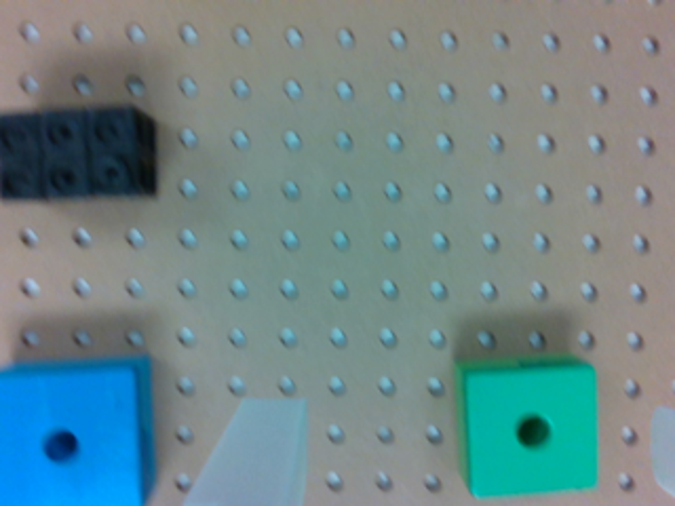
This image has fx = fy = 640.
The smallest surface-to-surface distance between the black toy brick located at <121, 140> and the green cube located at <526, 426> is 16.6 cm.
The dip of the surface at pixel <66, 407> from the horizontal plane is 5°.
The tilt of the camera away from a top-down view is 4°.
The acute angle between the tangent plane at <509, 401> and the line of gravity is 89°.
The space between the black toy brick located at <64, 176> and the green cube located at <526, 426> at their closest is 18.5 cm.
